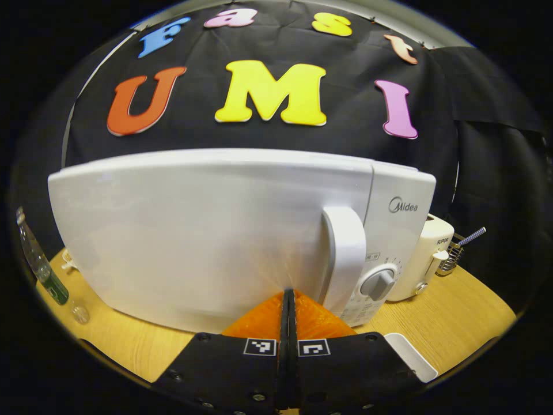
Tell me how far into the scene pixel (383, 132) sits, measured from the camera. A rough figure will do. 53 centimetres
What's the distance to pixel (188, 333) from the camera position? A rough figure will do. 17 centimetres
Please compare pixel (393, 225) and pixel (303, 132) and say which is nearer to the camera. Pixel (393, 225)
